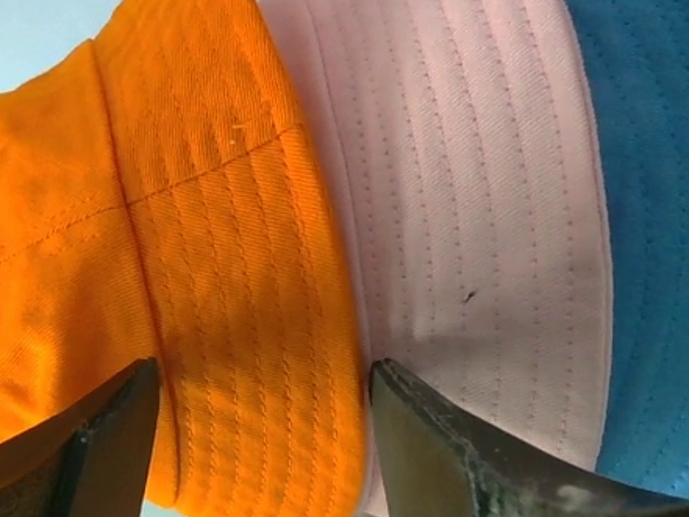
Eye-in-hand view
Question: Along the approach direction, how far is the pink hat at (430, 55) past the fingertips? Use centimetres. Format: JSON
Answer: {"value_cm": 3.9}

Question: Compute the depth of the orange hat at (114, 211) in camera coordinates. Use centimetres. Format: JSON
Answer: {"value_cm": 13.9}

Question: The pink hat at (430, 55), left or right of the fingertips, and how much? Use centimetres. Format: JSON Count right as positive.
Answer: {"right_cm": 3.5}

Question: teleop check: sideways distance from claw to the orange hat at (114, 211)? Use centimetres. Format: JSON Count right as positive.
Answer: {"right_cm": -3.4}

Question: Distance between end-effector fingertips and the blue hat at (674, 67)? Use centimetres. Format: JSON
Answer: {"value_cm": 11.2}

